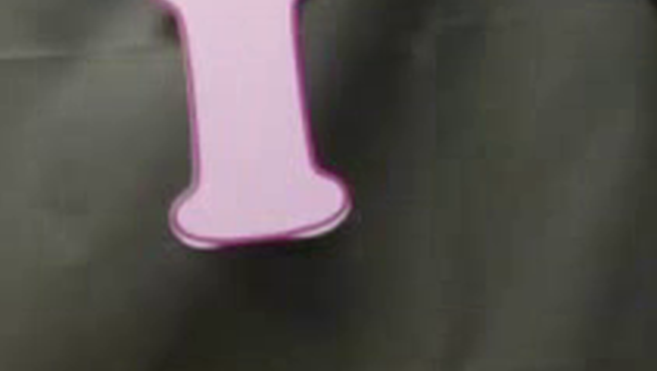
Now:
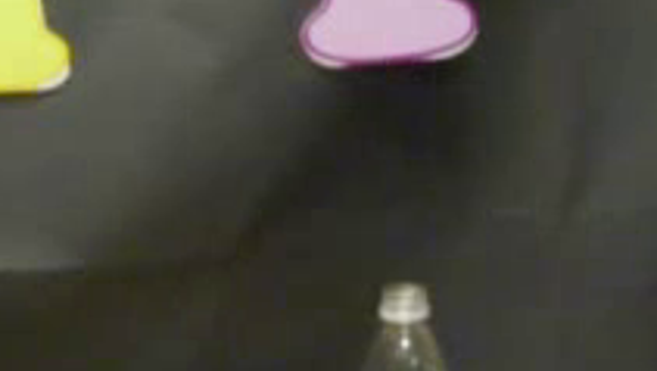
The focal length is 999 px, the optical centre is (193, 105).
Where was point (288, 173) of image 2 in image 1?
[160, 349]
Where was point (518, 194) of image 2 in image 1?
[399, 360]
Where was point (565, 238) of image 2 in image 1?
out of view
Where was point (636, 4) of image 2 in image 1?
[515, 164]
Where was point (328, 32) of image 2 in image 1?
[197, 214]
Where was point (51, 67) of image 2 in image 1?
out of view
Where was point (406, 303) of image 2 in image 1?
out of view
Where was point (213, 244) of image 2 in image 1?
out of view
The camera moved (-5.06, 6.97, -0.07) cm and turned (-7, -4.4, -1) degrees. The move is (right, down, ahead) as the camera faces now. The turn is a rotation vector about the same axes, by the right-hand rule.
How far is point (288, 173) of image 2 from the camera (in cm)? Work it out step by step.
In image 1: (160, 349)
Lens distortion: too large to triangulate
Depth: about 88.8 cm
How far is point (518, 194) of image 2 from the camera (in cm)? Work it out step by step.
In image 1: (399, 360)
Lens distortion: too large to triangulate
Depth: about 89.9 cm
